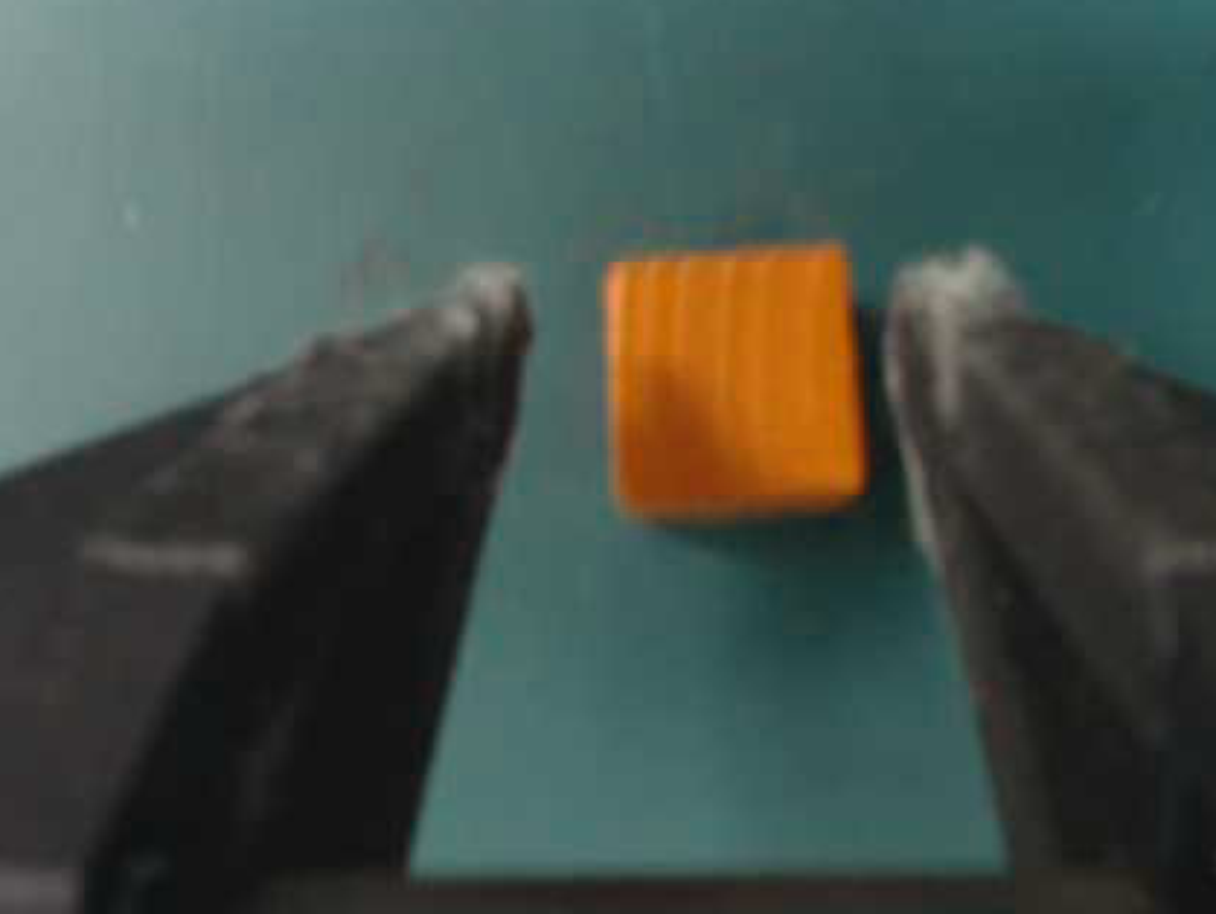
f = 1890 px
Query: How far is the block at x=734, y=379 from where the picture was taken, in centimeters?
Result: The block at x=734, y=379 has a depth from the camera of 18 centimeters.
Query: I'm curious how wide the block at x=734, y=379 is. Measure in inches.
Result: The block at x=734, y=379 is roughly 1 inch across.
